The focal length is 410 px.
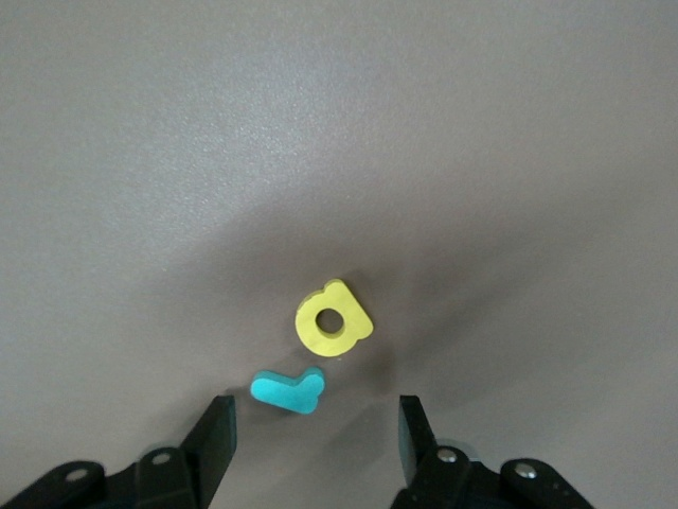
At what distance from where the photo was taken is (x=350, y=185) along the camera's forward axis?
0.151 m

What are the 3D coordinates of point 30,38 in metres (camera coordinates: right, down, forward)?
(-0.105, -0.074, 0.138)

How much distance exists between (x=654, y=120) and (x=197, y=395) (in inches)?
8.05

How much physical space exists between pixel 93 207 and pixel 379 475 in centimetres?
15.1

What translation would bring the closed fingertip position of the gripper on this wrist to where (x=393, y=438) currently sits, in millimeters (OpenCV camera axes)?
(31, 10, 1)

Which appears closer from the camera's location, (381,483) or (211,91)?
(211,91)

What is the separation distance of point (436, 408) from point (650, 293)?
0.324ft

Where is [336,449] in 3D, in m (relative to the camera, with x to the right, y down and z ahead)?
(-0.002, 0.076, 0.165)

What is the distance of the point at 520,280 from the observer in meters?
0.161

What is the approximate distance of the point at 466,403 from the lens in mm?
166

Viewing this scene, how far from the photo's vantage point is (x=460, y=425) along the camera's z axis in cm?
16.7

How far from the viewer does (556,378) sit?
0.167m

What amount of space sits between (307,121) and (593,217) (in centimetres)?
11.6

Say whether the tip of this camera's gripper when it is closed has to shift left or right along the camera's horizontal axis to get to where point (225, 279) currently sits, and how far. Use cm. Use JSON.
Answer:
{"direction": "left", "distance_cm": 3.3}

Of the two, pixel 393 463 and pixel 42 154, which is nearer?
pixel 42 154

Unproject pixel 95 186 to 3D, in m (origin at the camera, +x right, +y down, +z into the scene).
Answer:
(-0.088, -0.026, 0.145)

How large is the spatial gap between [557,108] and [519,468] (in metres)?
0.125

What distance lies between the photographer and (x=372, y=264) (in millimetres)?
156

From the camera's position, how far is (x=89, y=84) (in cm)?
14.1

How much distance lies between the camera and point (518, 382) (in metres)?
0.166

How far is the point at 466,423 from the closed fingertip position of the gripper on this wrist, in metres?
0.061

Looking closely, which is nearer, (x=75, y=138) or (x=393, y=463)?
(x=75, y=138)

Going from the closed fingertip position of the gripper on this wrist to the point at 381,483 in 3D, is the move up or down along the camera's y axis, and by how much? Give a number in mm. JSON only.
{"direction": "down", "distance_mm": 30}

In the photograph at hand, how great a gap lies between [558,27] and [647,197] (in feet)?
0.242

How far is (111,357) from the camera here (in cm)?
15.4
